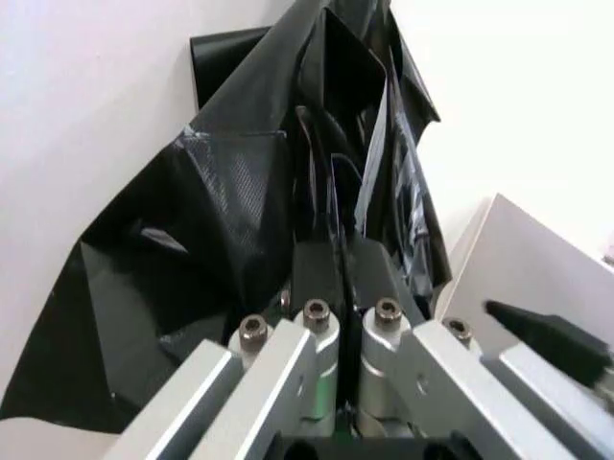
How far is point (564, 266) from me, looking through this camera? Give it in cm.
44.1 centimeters
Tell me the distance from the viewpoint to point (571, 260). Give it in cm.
43.5 centimeters
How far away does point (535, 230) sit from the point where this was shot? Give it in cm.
47.6 centimeters
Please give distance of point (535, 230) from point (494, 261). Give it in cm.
7.6 centimeters
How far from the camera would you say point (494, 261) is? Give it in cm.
53.4 centimeters
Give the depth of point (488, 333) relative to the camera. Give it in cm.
54.9 centimeters
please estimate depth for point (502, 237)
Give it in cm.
52.1 centimeters
